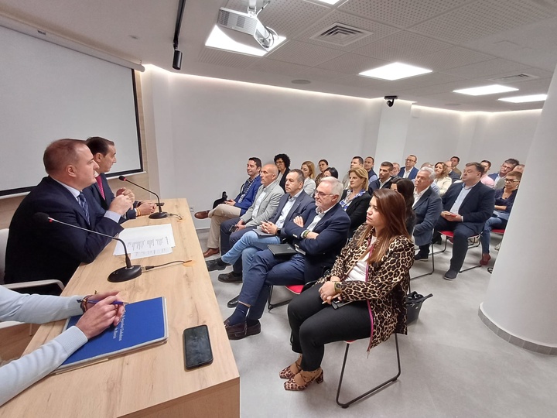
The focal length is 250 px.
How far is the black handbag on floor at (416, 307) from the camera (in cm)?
207.0
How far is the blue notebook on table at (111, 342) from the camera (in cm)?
82.2
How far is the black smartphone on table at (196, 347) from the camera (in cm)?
79.3
